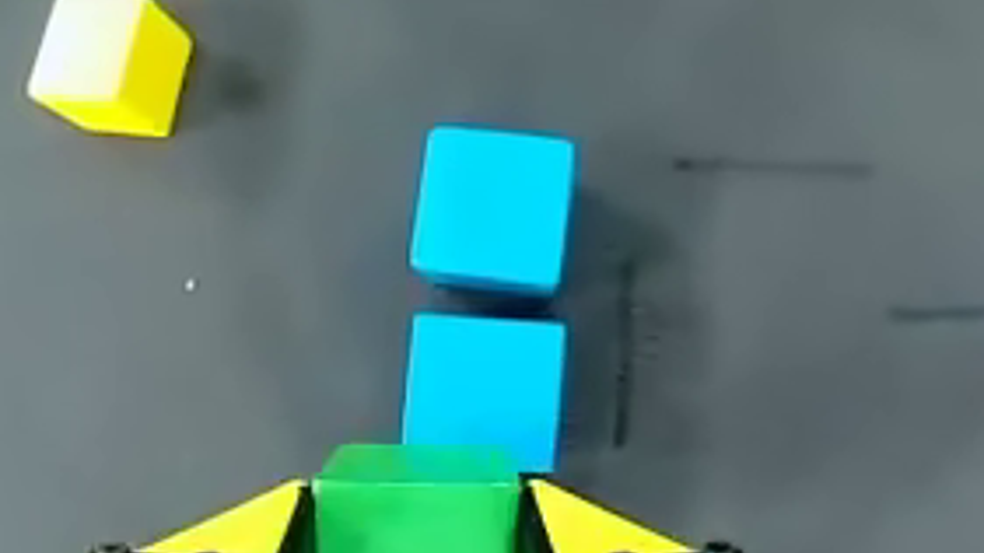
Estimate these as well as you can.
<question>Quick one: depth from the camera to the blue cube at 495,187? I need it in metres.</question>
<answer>0.149m</answer>
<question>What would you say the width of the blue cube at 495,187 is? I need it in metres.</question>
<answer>0.030m</answer>
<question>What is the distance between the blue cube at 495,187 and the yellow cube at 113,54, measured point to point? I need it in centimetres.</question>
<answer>10.0cm</answer>
